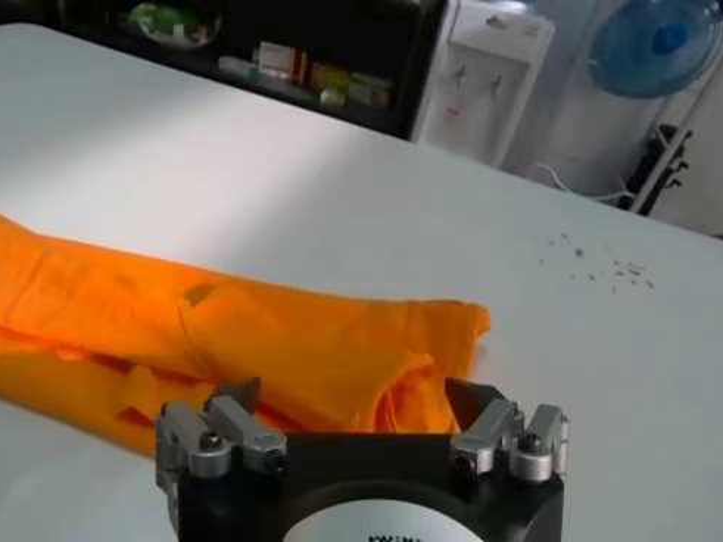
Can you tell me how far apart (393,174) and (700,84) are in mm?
1380

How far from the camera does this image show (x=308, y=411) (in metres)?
0.274

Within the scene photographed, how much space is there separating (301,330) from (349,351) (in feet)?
0.122

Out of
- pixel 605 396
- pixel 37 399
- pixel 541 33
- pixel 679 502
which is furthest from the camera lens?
pixel 541 33

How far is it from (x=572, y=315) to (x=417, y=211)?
0.180 meters

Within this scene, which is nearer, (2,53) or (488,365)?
(488,365)

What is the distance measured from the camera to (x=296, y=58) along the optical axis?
1827mm

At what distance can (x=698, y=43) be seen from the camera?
1.200 meters

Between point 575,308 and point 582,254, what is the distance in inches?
4.08

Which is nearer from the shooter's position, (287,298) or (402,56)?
(287,298)

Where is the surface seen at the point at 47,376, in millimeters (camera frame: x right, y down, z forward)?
(-176, 59, 258)

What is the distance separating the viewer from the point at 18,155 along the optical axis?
43.2cm

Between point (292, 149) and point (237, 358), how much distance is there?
1.107ft

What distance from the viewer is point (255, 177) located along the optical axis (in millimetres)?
491

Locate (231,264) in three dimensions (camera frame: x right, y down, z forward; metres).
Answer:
(-0.103, -0.005, 0.375)

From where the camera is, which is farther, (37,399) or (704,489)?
(704,489)

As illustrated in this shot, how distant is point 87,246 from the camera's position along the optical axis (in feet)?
1.113

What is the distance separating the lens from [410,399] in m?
0.292

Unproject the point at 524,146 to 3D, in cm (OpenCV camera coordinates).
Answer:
(56.0, -42.9, 169.9)

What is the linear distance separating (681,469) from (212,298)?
321 mm

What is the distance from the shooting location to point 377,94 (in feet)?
5.889

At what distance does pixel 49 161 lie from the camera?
17.09 inches

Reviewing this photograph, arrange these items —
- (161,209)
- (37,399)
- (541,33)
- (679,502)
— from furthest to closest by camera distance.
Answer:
(541,33) > (161,209) > (679,502) > (37,399)
